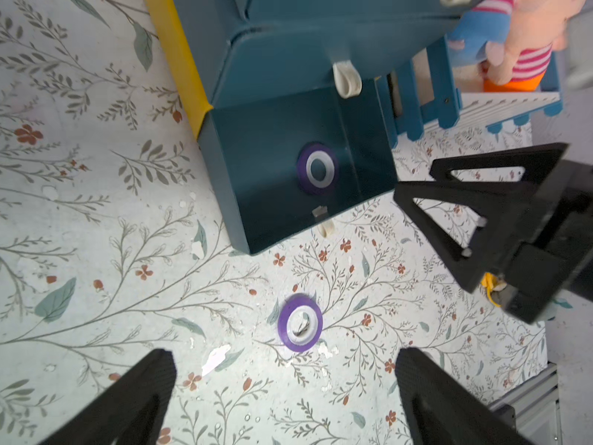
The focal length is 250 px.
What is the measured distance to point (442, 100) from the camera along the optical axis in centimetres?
27.7

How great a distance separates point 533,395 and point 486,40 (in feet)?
2.137

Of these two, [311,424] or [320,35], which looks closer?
[320,35]

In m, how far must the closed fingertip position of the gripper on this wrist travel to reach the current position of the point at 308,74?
0.167

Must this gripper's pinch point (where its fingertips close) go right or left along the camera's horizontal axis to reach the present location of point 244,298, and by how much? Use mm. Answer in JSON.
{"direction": "left", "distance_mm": 52}

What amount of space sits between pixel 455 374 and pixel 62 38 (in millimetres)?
625

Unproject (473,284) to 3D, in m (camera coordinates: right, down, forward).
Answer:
(0.113, 0.037, 0.162)

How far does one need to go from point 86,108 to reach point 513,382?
78.0 centimetres

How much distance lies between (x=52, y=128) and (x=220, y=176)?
0.131 meters

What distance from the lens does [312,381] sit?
28.4cm

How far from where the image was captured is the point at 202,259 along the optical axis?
237 mm

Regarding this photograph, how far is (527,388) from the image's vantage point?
0.525 meters

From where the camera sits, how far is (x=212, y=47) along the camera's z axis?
12.6 centimetres

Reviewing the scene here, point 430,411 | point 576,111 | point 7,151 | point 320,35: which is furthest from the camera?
point 576,111

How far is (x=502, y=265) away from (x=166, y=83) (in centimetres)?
29.2

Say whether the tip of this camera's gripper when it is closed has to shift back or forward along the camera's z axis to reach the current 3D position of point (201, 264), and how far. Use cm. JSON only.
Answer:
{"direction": "forward", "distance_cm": 14.0}

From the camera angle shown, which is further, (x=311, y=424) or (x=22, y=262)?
(x=311, y=424)

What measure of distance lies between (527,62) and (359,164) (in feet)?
0.903

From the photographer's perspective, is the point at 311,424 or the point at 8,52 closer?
the point at 8,52

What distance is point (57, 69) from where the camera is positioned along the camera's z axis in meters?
0.191

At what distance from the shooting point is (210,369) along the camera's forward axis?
9.27 inches

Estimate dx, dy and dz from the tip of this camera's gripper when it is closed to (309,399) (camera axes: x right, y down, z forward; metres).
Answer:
(0.016, 0.137, 0.186)

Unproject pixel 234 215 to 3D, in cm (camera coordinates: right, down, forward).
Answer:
(-5.2, -0.6, 20.8)

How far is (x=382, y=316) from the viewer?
336mm

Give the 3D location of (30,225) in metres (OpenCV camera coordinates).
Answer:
(-0.199, 0.002, 0.181)

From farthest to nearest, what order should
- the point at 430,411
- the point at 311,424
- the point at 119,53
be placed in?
1. the point at 311,424
2. the point at 119,53
3. the point at 430,411

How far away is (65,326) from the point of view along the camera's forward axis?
188 mm
